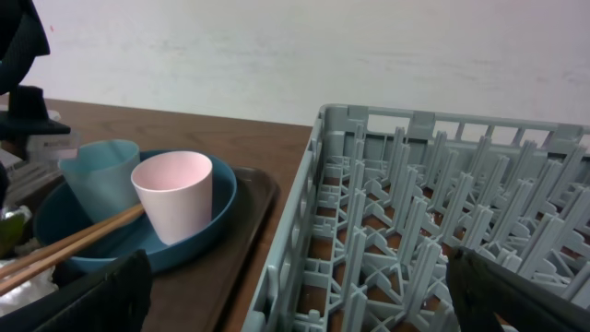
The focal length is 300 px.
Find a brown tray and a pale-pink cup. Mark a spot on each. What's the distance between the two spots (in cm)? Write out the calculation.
Brown tray: at (191, 289), depth: about 28.3 cm
Pale-pink cup: at (172, 176), depth: about 32.4 cm
Offset in the image plane: about 11.1 cm
Depth offset = 32.4 - 28.3 = 4.1 cm
Total distance = sqrt(offset in the image plane^2 + depth offset^2) = sqrt(11.1^2 + 4.1^2) = 11.8 cm
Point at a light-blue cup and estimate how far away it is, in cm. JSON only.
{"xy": [97, 173], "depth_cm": 28.6}
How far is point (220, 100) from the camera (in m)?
0.647
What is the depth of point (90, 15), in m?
0.620
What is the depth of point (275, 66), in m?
0.586
